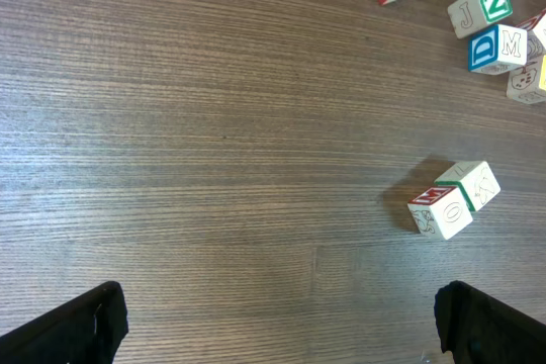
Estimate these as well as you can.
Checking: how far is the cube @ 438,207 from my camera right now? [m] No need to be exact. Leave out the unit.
0.24
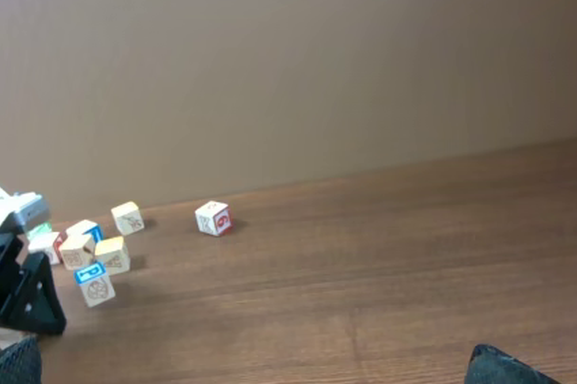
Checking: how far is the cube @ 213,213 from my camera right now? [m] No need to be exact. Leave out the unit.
0.52
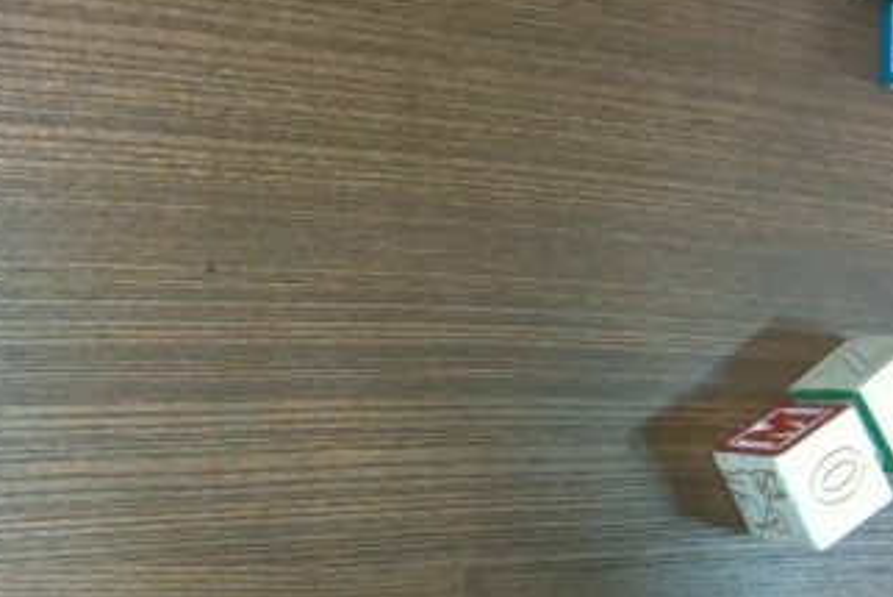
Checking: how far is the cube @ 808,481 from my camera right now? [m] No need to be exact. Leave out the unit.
0.24
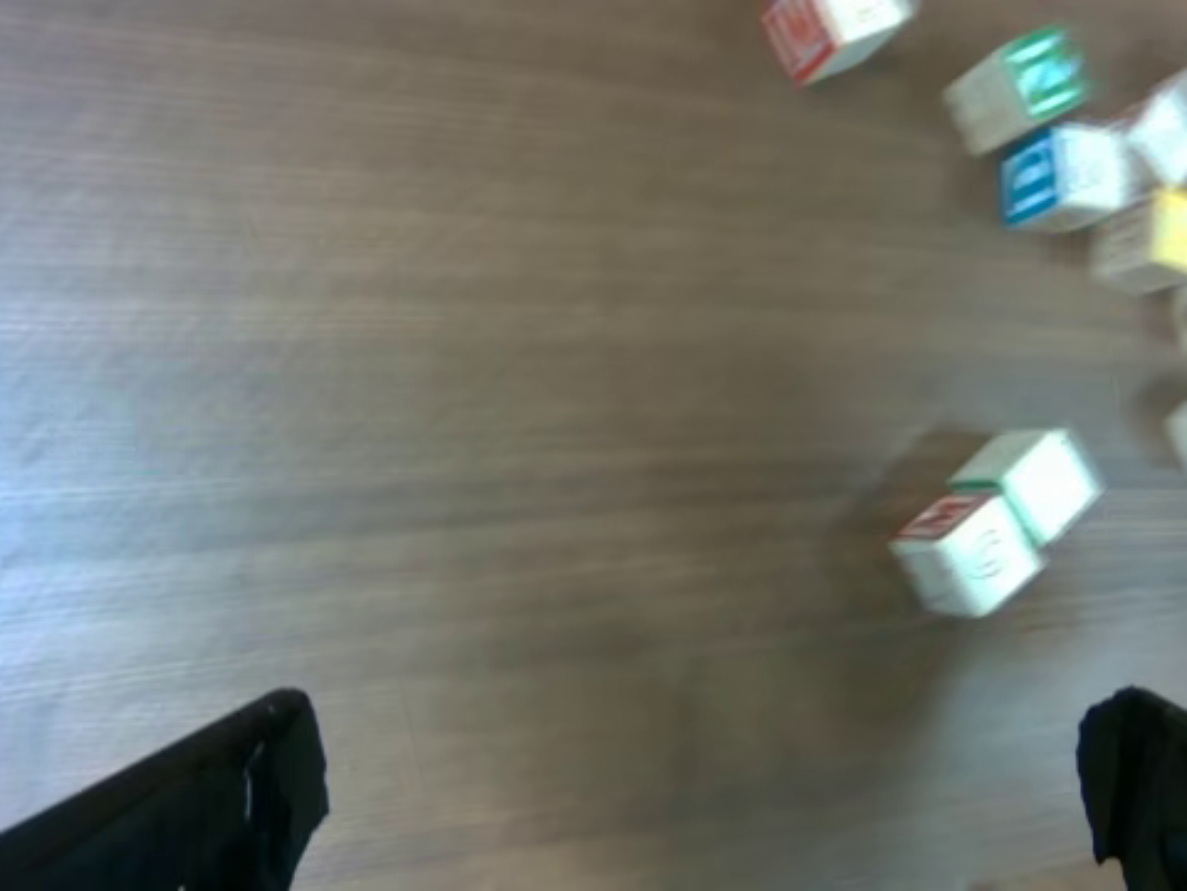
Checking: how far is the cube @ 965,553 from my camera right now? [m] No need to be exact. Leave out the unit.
0.26
